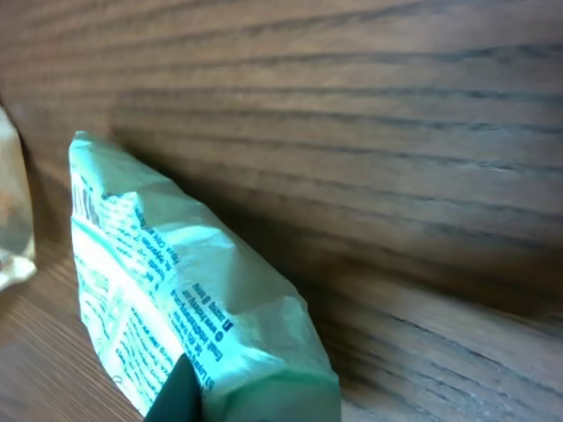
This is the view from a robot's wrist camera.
Lateral offset, tool tip to the pale green packet? [centimetres] Roughly is fine.
Answer:
left by 1 centimetre
